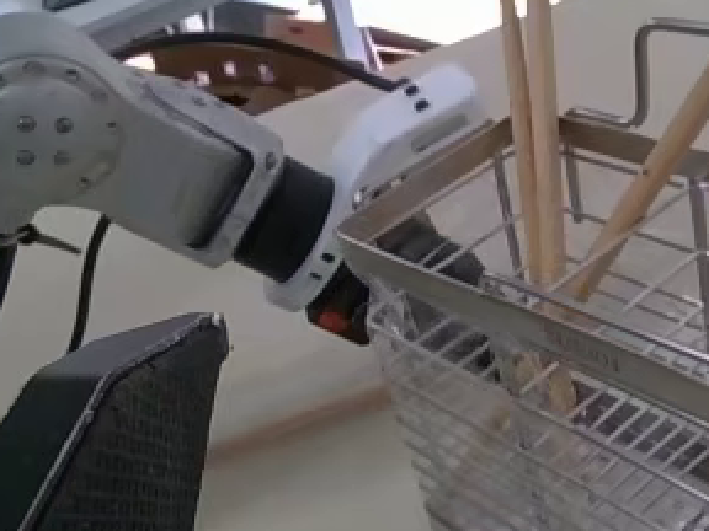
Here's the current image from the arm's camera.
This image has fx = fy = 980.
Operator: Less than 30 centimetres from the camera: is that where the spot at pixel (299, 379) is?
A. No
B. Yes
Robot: A
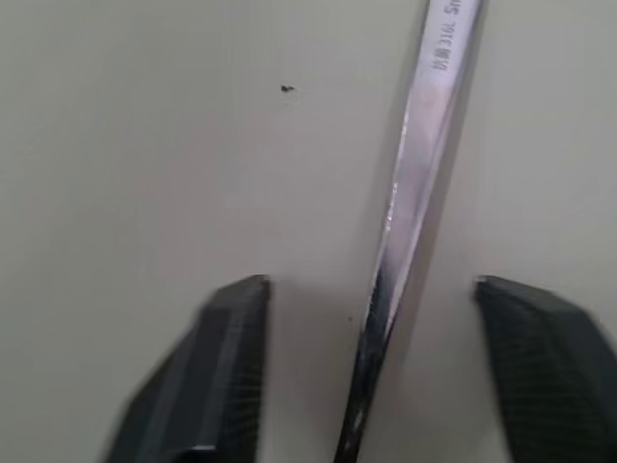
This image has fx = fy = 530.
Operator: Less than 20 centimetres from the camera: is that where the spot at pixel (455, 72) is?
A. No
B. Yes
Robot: B
